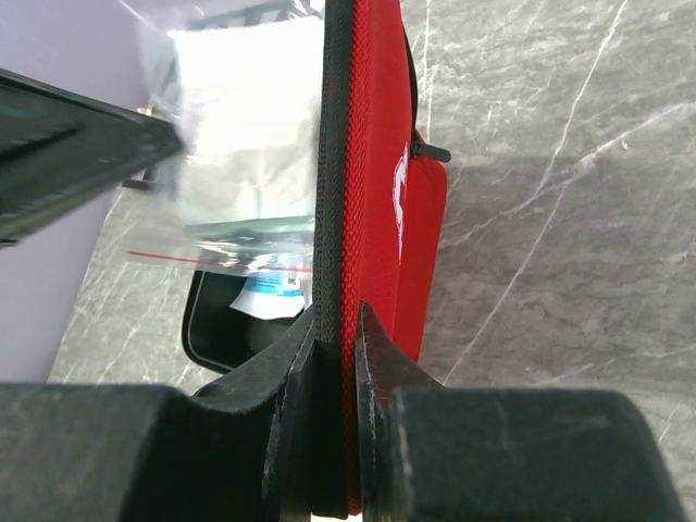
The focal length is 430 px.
Input: depth from camera for the surface at (663, 214)
I need it in meters. Digits only.
Output: 0.323
Input: depth from camera for the surface at (489, 369)
I need it in meters. Digits only.
Output: 0.356
Input: depth from camera for the surface at (665, 53)
I need it in meters. Digits only.
Output: 0.355
Input: depth from camera for the surface at (429, 128)
I need it in meters. Digits only.
Output: 0.453
Input: depth from camera for the surface at (326, 85)
I need it in meters. Digits only.
Output: 0.120
Input: depth from camera for the surface at (125, 21)
I need it in meters. Digits only.
Output: 0.777
Input: What's the distance between the surface at (663, 214) and the surface at (326, 85) in meters? Digits only.
Output: 0.317
